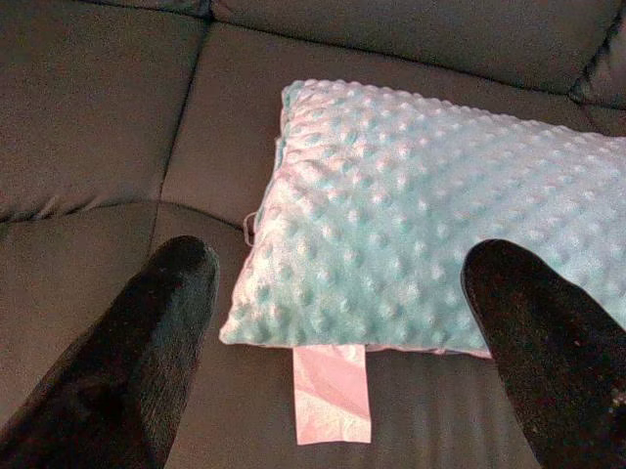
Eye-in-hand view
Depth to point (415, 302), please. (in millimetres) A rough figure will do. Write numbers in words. Two hundred thirty-nine millimetres.
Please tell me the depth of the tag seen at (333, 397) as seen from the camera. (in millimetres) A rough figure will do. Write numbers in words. Two hundred forty millimetres.
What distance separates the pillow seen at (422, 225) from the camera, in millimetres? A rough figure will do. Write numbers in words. Two hundred forty-eight millimetres.
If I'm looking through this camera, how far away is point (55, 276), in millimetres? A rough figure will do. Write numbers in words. Two hundred sixty-seven millimetres.
